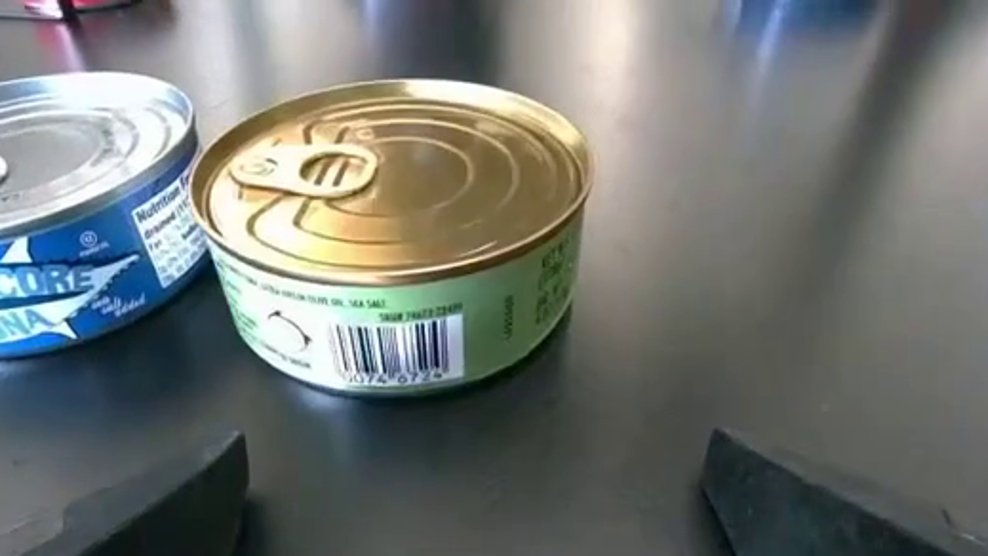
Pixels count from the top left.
If the camera had to face the blue-labelled tuna can @ (4, 219) squarely, which way would it rotate, right or left?

left

From which side of the photo should a sideways-moving cover start so that the blue-labelled tuna can @ (4, 219) stays visible longer than the gold-lidded can @ (389, 197), right or left?

right

